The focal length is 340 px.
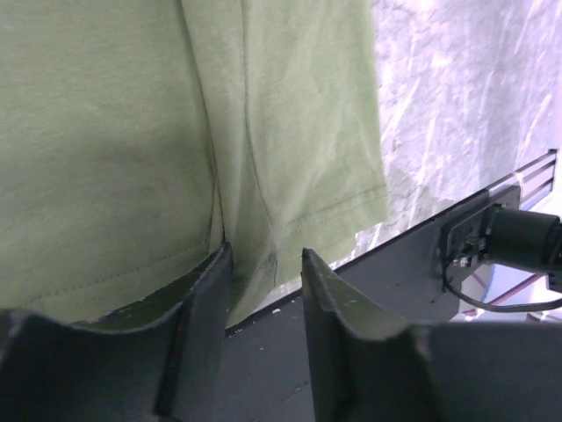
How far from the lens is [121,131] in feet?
0.432

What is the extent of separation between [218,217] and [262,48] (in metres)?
0.080

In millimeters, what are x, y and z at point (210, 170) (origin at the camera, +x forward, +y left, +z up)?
(157, 32, 20)

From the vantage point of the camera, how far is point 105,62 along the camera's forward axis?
0.124 m

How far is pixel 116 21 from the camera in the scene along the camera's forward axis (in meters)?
0.124

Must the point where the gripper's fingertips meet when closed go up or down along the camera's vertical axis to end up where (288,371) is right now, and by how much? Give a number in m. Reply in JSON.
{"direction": "down", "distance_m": 0.082}

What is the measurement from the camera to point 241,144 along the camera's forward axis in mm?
153

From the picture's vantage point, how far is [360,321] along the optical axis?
7.3 centimetres

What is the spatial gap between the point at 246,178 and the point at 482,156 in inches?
12.15

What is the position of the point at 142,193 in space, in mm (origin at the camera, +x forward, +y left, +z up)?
(141, 56, 8)

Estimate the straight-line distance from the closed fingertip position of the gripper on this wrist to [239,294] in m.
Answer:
0.031

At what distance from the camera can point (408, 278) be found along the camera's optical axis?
0.975ft

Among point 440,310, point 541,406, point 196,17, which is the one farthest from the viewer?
point 440,310

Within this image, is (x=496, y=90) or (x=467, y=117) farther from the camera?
(x=496, y=90)

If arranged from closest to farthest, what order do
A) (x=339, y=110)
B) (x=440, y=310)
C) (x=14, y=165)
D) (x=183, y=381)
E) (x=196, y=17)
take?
(x=183, y=381), (x=14, y=165), (x=196, y=17), (x=339, y=110), (x=440, y=310)

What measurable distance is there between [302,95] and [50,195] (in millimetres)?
121

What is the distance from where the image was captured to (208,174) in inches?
6.19

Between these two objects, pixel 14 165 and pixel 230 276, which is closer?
pixel 14 165

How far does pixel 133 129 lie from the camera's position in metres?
0.134

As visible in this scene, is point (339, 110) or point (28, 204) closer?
point (28, 204)

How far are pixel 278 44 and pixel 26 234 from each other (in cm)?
13.2

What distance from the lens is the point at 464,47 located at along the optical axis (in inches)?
11.63

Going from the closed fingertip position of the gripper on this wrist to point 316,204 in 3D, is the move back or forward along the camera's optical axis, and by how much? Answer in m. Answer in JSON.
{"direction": "forward", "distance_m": 0.042}

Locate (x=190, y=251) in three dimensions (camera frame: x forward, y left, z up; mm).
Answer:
(156, 41, -17)

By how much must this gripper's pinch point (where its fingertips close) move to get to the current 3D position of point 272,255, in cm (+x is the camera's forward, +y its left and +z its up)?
(2.5, -0.2, -0.4)

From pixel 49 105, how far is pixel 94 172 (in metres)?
0.026

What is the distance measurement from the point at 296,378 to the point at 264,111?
0.546 feet
